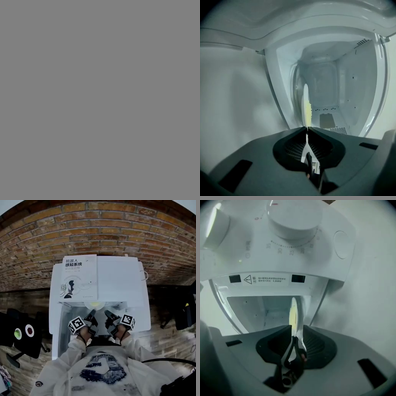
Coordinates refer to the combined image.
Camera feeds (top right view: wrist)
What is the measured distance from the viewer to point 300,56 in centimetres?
16.4

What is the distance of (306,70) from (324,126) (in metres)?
0.295

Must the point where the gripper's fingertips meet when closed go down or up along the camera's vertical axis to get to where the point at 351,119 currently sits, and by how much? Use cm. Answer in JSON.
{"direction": "down", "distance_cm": 3.5}

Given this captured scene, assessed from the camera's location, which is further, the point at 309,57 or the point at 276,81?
the point at 309,57

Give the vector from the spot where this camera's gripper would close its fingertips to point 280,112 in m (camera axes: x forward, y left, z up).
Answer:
(0.045, 0.071, 0.017)

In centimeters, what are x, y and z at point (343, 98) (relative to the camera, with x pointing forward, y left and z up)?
(24.8, -23.7, -0.3)

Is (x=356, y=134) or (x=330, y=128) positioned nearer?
(x=356, y=134)

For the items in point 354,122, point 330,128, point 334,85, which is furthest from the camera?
point 334,85

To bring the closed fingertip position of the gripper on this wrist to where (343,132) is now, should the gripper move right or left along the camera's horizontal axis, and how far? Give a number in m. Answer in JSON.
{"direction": "right", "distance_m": 0.150}

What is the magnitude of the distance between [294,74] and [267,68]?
6.7 cm

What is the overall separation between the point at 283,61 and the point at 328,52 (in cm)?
18.5

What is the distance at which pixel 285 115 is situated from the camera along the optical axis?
0.136 meters

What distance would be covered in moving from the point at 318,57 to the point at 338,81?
17.1cm

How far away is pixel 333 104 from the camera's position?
327mm

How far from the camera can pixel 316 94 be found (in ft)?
1.103

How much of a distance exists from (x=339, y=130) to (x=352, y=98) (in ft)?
0.469

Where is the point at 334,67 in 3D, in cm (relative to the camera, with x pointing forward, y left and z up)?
(25.7, -19.3, 16.8)

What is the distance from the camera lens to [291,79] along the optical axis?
134 millimetres

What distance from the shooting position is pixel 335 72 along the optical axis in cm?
26.3

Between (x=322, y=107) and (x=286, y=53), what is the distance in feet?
1.125

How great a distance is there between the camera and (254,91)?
92 mm

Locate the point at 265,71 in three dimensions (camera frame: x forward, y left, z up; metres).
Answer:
(0.116, 0.072, 0.057)

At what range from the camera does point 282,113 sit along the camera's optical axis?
15.7 centimetres

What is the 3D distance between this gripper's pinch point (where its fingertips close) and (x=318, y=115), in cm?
22.3

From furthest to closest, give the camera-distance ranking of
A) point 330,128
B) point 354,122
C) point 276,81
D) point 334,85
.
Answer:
point 334,85, point 330,128, point 354,122, point 276,81

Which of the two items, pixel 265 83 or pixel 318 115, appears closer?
pixel 265 83

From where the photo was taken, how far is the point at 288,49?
0.322 ft
